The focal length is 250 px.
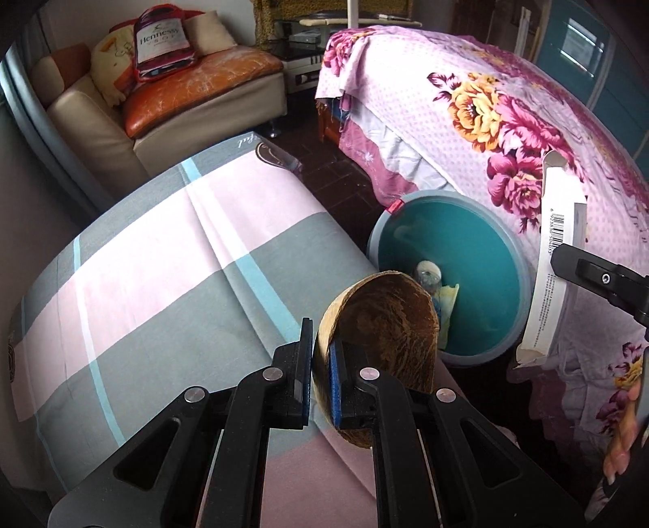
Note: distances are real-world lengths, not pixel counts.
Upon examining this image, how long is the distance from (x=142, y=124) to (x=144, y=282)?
0.751 meters

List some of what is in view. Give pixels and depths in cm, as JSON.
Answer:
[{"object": "teal bin", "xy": [505, 252], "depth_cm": 28.8}, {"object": "bench", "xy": [162, 260], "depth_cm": 21.5}]

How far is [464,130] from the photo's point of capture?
313mm

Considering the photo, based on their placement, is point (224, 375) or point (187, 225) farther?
point (187, 225)

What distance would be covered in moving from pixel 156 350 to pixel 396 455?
20.9 centimetres

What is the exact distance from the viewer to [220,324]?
187mm

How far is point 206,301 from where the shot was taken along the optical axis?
7.72 inches

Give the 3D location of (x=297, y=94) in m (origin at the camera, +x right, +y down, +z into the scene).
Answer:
(-0.110, -0.903, 1.105)

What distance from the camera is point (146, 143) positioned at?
2.122 ft

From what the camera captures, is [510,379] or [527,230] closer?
[527,230]

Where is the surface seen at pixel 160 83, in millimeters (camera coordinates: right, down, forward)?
(-620, -712, 642)

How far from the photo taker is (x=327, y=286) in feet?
0.654

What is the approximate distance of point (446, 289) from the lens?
42.9 centimetres

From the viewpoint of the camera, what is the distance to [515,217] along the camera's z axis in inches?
12.22

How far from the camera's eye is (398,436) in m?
0.051

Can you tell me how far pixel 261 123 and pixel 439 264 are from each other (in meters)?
0.887

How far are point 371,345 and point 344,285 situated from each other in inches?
2.50

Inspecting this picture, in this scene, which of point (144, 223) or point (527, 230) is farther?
point (527, 230)
